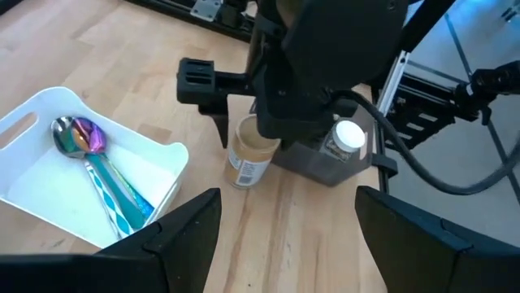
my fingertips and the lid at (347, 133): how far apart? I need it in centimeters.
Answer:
27.9
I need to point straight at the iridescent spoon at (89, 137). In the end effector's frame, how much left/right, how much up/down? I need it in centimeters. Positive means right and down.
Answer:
[-24.0, 4.8]
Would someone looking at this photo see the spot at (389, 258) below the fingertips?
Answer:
yes
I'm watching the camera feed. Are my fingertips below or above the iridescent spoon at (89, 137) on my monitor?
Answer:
below
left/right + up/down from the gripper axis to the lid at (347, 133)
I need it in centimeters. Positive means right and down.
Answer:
[10.7, 4.9]
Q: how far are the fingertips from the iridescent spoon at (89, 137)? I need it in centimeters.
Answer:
33.8
